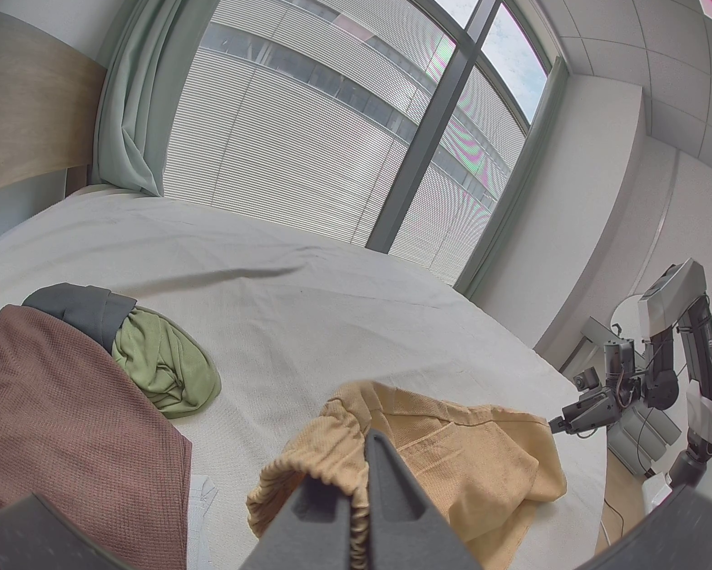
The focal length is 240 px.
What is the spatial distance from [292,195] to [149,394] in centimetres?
116.5

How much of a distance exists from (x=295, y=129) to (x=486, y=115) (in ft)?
4.700

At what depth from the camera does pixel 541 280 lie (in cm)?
163.1

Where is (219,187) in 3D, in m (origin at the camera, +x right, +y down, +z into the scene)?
(-0.628, -0.466, 0.962)

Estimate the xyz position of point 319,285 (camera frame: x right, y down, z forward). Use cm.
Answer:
(-9.2, 0.1, 59.8)

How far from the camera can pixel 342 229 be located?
56.03 inches

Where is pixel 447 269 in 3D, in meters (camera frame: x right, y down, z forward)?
(0.791, -0.140, 1.958)

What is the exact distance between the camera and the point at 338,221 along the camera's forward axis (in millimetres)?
1388

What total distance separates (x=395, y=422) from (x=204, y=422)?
189 millimetres

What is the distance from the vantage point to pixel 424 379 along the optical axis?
0.404 m

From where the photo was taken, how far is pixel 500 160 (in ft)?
5.507

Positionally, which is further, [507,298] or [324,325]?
[507,298]

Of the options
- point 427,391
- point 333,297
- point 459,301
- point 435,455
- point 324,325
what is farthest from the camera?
point 459,301

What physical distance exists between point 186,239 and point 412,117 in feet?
4.756

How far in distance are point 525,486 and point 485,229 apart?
2.085m

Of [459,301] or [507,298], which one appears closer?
[459,301]

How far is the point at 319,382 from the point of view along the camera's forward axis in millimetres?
299

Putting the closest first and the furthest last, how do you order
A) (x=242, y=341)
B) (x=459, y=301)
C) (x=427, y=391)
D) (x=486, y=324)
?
(x=242, y=341) < (x=427, y=391) < (x=486, y=324) < (x=459, y=301)

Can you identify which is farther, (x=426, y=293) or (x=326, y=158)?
(x=326, y=158)

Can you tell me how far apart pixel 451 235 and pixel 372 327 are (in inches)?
61.02

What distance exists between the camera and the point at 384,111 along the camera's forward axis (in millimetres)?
1201

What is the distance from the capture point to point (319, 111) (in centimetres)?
103.0

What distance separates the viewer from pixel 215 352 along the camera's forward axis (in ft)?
0.880
